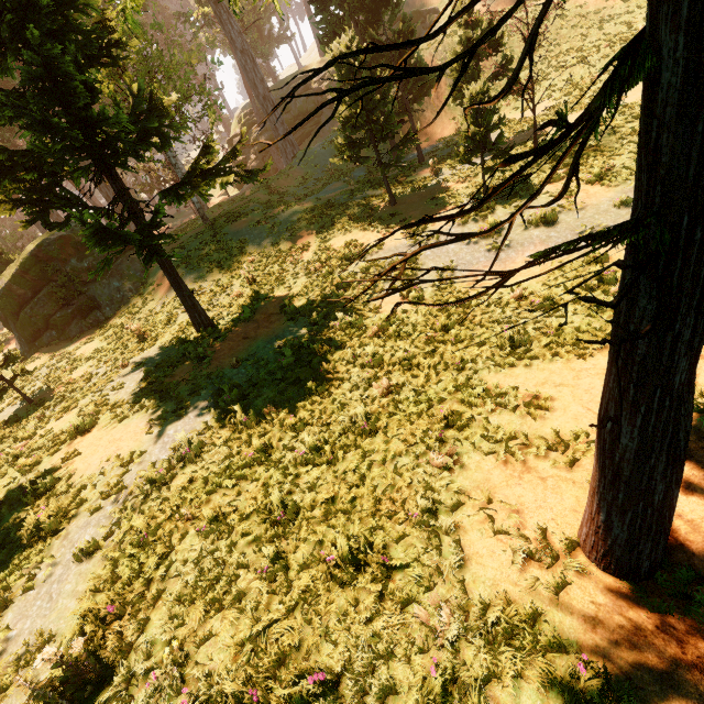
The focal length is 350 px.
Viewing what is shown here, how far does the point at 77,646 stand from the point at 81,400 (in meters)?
9.68

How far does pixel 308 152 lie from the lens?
29.6 m

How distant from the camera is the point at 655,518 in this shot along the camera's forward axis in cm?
324

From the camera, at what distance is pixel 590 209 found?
1041 centimetres

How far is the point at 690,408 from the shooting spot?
268cm

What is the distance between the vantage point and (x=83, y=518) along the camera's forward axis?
682 centimetres

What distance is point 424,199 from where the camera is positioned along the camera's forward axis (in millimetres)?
15180

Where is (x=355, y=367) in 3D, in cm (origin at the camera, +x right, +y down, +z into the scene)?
(10, 41, 903)

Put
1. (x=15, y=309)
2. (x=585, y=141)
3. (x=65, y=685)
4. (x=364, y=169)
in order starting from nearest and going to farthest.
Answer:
(x=585, y=141) < (x=65, y=685) < (x=15, y=309) < (x=364, y=169)

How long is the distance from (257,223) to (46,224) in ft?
34.5

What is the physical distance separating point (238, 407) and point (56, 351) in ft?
56.3

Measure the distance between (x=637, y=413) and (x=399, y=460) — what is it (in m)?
3.96

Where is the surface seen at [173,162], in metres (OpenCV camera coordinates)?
(-10.64, -11.30, 20.95)

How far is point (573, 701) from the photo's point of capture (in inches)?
121

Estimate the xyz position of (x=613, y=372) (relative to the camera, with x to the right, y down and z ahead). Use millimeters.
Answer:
(2092, 163, 2818)

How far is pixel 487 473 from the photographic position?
550cm

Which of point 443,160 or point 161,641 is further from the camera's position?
point 443,160

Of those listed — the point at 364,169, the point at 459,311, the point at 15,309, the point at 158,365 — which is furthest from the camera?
the point at 364,169

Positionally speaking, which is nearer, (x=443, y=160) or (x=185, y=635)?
(x=185, y=635)

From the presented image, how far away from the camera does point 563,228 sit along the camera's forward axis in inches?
411

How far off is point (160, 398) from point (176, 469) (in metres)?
3.62

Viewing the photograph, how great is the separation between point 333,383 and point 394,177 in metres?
15.6
